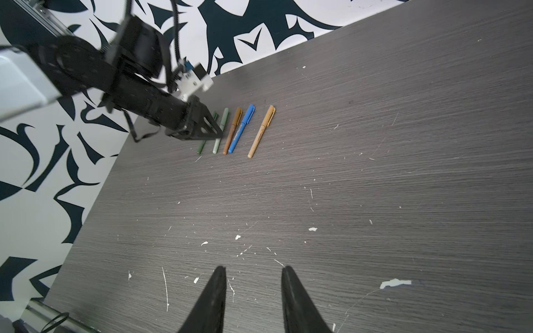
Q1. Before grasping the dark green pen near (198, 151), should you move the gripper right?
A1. No

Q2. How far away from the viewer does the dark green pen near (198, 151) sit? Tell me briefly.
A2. 50.7 cm, roughly.

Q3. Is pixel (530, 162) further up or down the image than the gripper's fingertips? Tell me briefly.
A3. In the image, pixel (530, 162) appears further up.

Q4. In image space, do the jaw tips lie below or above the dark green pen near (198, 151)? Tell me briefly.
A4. The jaw tips appear below the dark green pen near (198, 151) in the photo.

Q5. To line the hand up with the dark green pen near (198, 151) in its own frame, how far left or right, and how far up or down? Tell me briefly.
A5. Go 14.6 cm to the left and 10.3 cm down.

